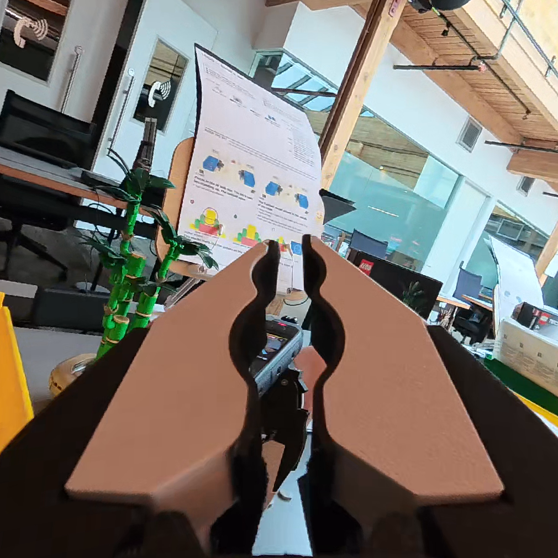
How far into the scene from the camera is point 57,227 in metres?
2.65

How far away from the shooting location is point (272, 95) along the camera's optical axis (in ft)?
3.11

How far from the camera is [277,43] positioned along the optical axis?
467.6cm

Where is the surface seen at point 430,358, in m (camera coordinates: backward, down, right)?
(-0.086, 0.016, 0.030)

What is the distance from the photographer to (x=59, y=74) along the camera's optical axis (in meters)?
4.16

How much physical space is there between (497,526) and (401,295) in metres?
0.82

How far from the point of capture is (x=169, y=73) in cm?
454.6

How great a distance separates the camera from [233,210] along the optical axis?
79.9 centimetres

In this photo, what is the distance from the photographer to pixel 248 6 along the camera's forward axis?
4.83m

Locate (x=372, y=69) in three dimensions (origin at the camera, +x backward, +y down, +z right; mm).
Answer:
(-3641, -1725, 780)

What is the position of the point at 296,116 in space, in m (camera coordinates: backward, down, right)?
(-0.968, -0.353, 0.043)

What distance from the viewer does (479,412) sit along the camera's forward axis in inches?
2.94

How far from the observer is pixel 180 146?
74.3 centimetres
